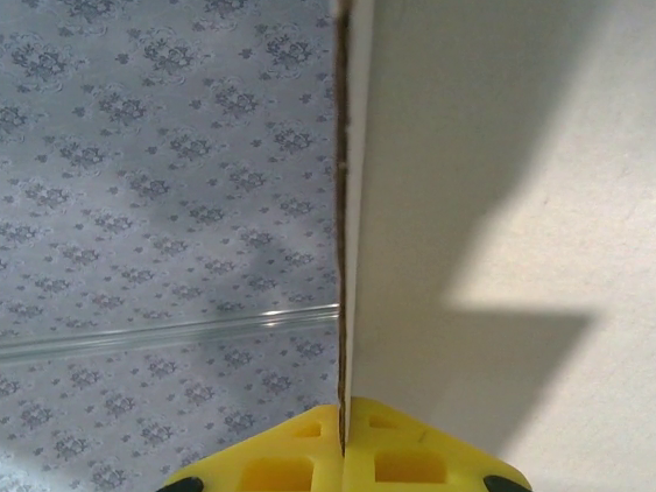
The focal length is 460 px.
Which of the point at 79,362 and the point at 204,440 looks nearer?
the point at 204,440

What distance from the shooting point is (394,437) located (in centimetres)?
7.4

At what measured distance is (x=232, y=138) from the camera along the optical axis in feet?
1.900

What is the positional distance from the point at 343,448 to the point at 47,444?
2.697ft

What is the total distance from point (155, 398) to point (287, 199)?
16.02 inches

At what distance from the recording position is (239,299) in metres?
0.819

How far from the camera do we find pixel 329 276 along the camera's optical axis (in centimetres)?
81.2

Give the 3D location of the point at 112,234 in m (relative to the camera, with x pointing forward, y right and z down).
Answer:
(0.667, -0.313, -0.016)

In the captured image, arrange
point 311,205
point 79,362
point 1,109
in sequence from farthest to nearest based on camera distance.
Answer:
point 79,362 > point 311,205 > point 1,109

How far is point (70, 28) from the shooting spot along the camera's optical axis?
0.462m

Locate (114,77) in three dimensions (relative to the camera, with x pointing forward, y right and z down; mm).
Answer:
(503, -233, -184)

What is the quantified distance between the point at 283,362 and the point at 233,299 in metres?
0.143

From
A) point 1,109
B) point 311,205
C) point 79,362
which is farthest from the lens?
point 79,362

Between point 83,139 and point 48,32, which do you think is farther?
point 83,139

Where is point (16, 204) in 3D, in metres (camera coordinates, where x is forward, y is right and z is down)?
(0.604, -0.409, -0.054)

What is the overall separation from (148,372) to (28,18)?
55.9 centimetres

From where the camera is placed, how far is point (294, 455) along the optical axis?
0.071 metres

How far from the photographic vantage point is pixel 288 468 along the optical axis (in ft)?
0.235

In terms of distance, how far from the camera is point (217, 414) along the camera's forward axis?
74.2 cm

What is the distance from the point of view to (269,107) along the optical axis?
55.6 cm

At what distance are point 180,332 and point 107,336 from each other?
0.418ft

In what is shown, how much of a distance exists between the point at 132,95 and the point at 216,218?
20.9 cm

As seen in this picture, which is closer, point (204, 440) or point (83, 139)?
point (83, 139)
